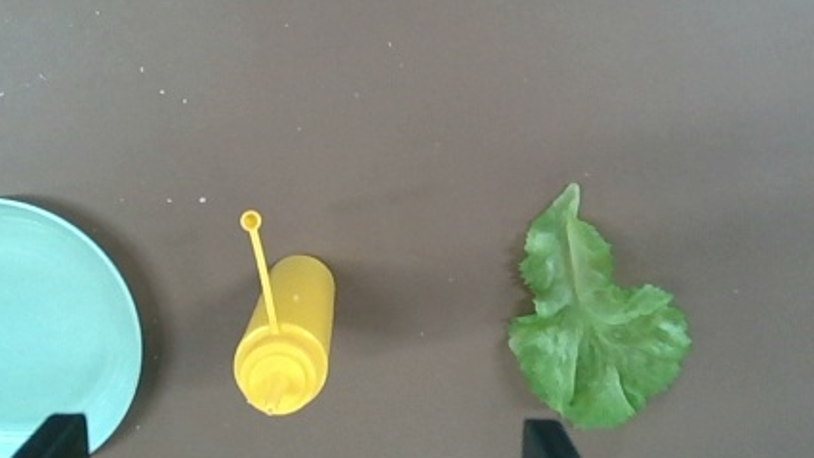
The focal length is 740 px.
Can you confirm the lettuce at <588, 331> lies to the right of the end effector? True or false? True
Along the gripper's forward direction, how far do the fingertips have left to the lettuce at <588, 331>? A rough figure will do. 33 cm
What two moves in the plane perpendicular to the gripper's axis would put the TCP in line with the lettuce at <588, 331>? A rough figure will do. Right 17 cm / down 9 cm
